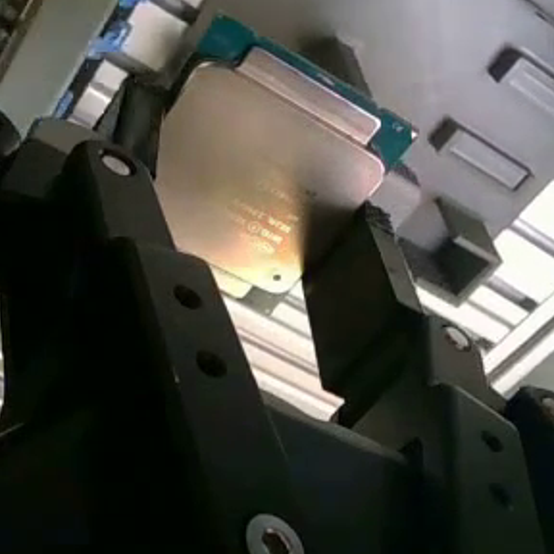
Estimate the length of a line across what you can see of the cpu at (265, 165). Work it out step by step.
Actual size ≈ 4.0 cm
Opposite edges: (170, 105), (343, 215)
Apparent size = √((343 − 170)² + (215 − 105)²) = 205 px
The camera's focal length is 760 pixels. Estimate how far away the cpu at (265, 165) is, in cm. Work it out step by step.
Distance from the camera = focal length × actual size ÷ apparent size = 760 × 4.0 ÷ 205 = 14.8 cm
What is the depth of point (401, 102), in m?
0.402
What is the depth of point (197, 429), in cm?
6.8
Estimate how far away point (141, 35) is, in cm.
38.6
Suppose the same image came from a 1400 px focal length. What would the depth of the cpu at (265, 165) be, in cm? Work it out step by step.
Distance from the camera = focal length × actual size ÷ apparent size = 1400 × 4.0 ÷ 205 = 27.3 cm
